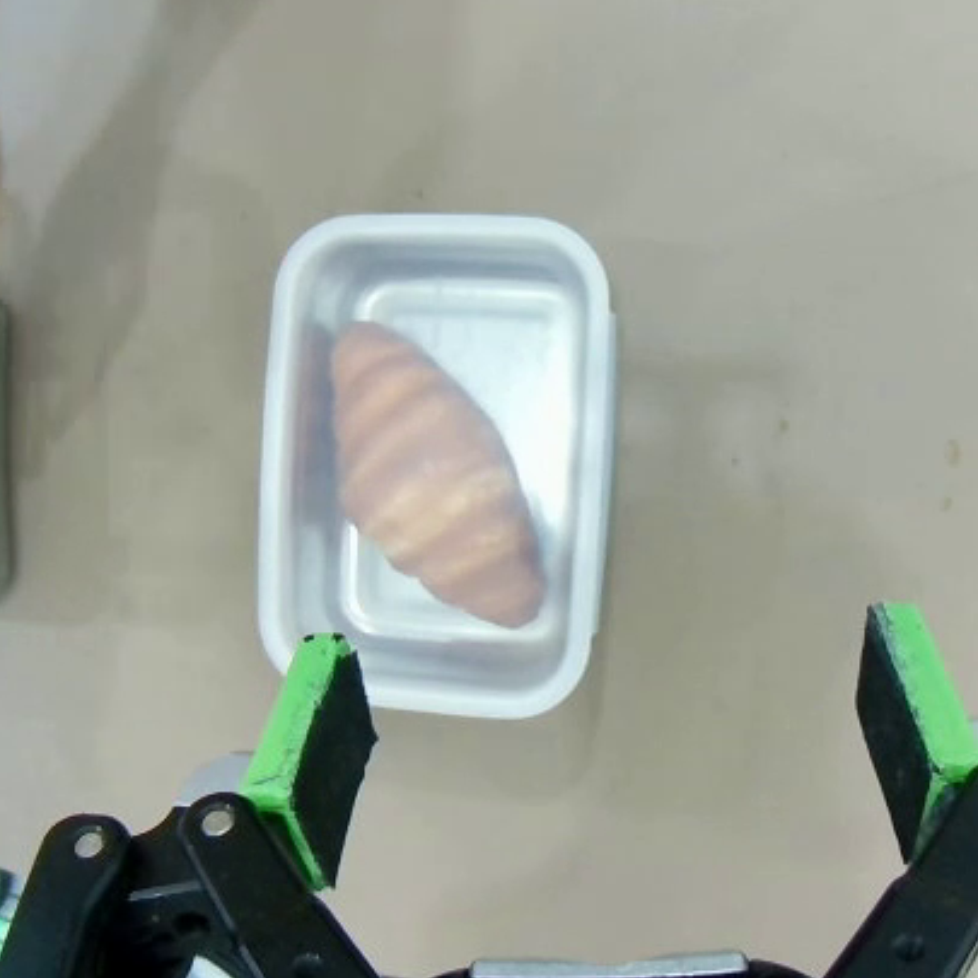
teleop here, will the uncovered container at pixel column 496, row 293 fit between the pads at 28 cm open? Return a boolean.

True

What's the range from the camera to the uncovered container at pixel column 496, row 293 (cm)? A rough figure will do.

38

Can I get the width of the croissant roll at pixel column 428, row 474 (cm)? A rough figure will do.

7

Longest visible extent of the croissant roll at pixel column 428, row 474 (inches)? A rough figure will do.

5

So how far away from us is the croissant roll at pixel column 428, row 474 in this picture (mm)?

347

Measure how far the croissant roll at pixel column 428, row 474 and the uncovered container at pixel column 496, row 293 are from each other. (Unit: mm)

90

